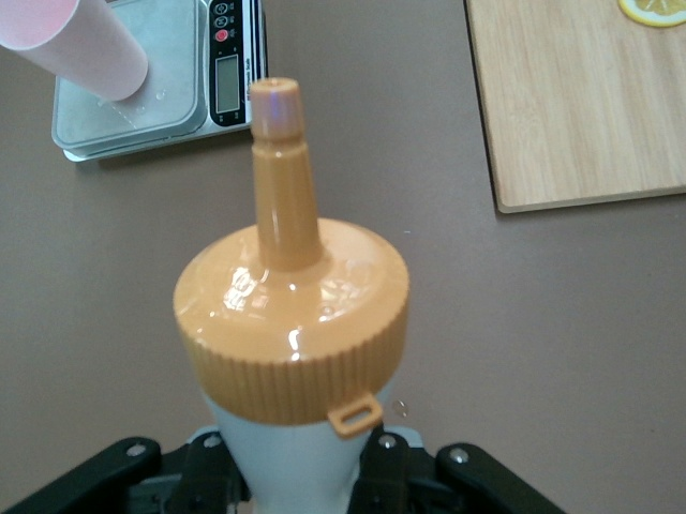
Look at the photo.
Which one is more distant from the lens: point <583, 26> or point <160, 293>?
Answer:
point <160, 293>
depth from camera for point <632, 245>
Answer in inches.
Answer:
11.2 inches
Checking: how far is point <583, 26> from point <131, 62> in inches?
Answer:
13.9 inches
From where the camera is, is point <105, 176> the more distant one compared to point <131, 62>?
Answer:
yes
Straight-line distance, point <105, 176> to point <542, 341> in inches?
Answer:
16.0 inches
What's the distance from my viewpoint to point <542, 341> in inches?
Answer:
11.3 inches
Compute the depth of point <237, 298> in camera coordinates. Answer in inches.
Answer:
3.3 inches
